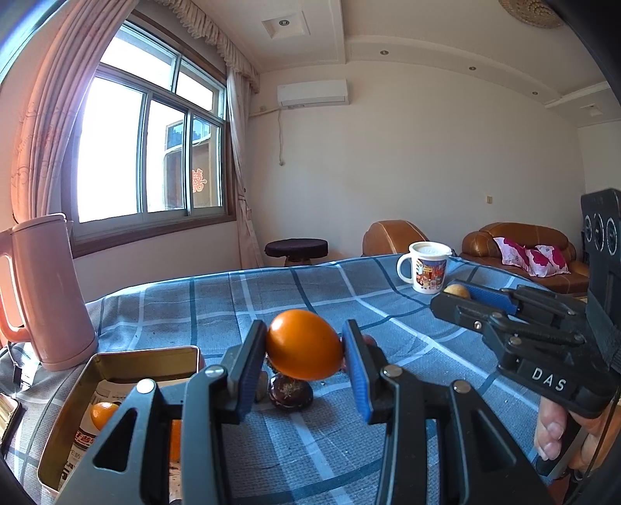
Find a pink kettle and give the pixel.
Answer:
[46,291]

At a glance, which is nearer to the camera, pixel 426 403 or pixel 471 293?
pixel 426 403

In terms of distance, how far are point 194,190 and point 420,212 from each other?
2.294 meters

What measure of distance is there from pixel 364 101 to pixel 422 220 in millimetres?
1496

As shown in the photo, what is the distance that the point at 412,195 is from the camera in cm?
230.3

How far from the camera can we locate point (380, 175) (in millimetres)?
2320

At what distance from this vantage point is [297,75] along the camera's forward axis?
84.79 inches

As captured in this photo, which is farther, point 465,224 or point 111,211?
point 465,224

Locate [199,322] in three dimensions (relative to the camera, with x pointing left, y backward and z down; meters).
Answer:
(0.173, -0.359, 0.093)

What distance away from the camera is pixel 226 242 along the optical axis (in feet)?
7.261

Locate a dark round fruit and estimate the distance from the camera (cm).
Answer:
(291, 392), 19.7 cm

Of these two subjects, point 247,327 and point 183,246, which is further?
point 183,246

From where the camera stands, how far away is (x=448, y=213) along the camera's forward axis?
7.443 feet

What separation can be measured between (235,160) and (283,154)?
1.856ft

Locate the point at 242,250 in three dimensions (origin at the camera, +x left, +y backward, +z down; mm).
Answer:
(648, -2465, -160)

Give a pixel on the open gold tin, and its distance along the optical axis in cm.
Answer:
[116, 363], 20.0 cm

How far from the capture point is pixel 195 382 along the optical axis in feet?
0.223

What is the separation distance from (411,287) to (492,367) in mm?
315

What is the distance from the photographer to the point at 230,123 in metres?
1.992

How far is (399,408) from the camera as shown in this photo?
5.8cm

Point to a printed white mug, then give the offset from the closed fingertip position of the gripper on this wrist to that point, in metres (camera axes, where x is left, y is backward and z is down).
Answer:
(426, 270), offset (-0.258, -0.321, -0.025)

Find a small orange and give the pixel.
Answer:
(103,414)
